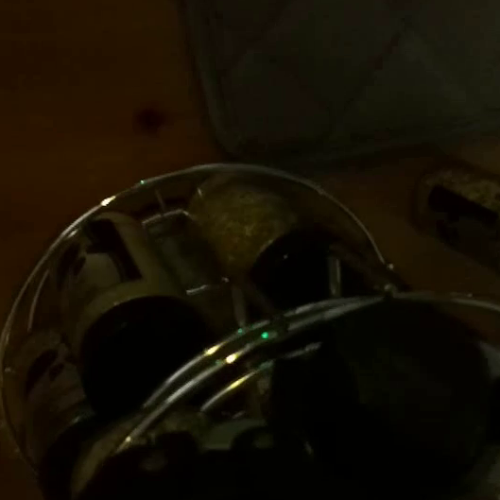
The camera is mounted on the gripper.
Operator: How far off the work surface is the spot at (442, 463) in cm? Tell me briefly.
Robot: Relative to the work surface, the height of the spot at (442, 463) is 20.1 cm.
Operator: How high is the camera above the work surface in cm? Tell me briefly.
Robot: The lens's height over the work surface is 29.8 cm.
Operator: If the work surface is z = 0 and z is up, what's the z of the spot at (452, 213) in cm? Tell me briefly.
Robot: Measured up from the work surface, the spot at (452, 213) is at 3.3 cm.
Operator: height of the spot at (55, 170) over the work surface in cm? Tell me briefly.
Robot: Measured up from the work surface, the spot at (55, 170) is at 0.0 cm.
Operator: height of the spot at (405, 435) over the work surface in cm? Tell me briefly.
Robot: Relative to the work surface, the height of the spot at (405, 435) is 19.6 cm.
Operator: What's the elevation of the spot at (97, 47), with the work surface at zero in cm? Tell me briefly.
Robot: The spot at (97, 47) is 0.0 cm above the work surface.
